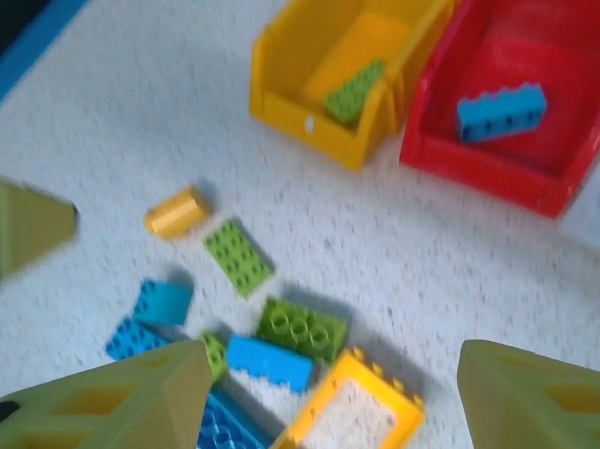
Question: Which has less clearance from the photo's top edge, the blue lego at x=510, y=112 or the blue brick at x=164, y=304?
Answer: the blue lego

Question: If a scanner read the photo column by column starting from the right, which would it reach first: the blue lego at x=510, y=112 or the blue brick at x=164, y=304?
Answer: the blue lego

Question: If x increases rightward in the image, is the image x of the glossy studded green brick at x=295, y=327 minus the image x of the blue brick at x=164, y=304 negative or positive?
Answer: positive

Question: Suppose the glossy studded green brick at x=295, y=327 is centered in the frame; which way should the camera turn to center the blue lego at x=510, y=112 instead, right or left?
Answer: right

